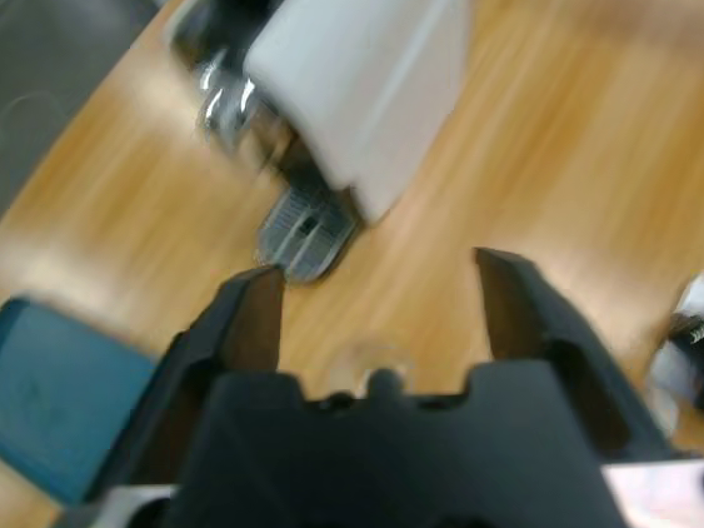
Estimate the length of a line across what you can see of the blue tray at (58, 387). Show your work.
Real span ≈ 16.1 cm
Edges: (11, 466), (85, 325)
Apparent span = √((85 − 11)² + (466 − 325)²) = 159 px
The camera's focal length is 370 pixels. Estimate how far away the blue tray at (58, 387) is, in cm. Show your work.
Distance = focal length × real span ÷ apparent span = 370 × 16.1 ÷ 159 = 37.5 cm
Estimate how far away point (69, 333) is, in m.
0.395
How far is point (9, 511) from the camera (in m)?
0.365
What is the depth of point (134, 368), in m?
0.378
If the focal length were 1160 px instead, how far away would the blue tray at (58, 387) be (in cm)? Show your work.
Distance = focal length × real span ÷ apparent span = 1160 × 16.1 ÷ 159 = 117.5 cm
